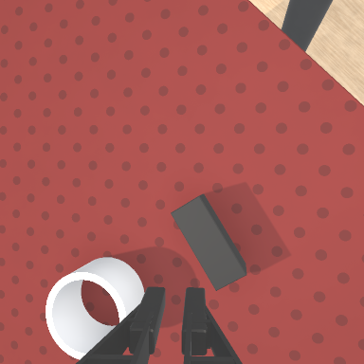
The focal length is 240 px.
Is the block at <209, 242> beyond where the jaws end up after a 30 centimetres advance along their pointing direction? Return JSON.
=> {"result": false}
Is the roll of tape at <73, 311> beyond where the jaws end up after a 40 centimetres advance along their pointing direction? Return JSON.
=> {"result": false}
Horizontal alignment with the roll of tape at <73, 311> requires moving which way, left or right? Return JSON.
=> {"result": "left"}
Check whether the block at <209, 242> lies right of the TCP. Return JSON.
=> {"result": true}
